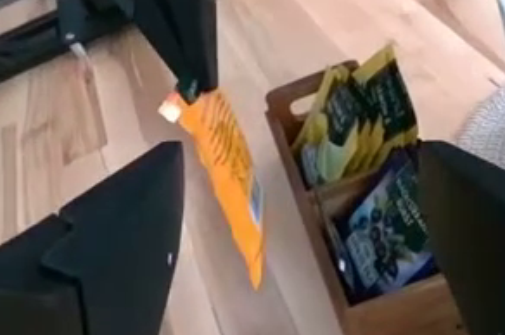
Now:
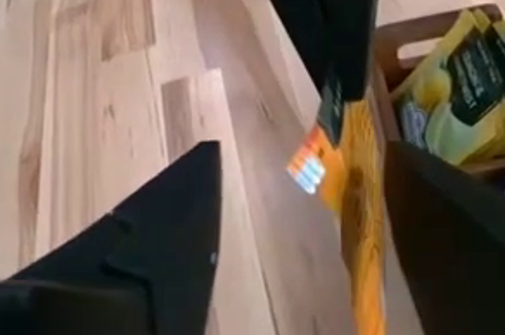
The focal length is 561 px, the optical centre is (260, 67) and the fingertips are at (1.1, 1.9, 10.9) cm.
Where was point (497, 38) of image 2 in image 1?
[354, 82]
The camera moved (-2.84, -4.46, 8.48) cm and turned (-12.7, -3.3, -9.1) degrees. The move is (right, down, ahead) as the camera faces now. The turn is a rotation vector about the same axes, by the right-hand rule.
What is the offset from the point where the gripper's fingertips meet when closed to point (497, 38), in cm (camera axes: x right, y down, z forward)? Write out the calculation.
Same point in image 1: (354, 82)
Lens distortion: small
Without the rotation = (354, 82) rotated by (12.7, 3.3, 9.1) degrees = (396, -26)
Disparity in x = 396 - 497 = -101 px
Pixels from centre = 396 - 260 = 136 px
Depth = (focal length · move right - pixels from centre · move ahead) / disparity = (561 · (-2.84) - 136 · 8.48) / (-101) = (-1593.24 - 1153.28) / (-101) = -2746.52 / (-101) = 27.2 cm
Right of the camera = (x - centre x) · depth / focal length = (497 - 260) · 27.2 / 561 = 11.5 cm
Down from the camera = (y - centre y) · depth / focal length = (38 - 67) · 27.2 / 561 = -1.4 cm
Offset = (right, down, depth) - fingertips = (11.5, -1.4, 27.2) - (1.1, 1.9, 10.9) = (10.4, -3.3, 16.3) cm
Is that point where the fingertips would close? no
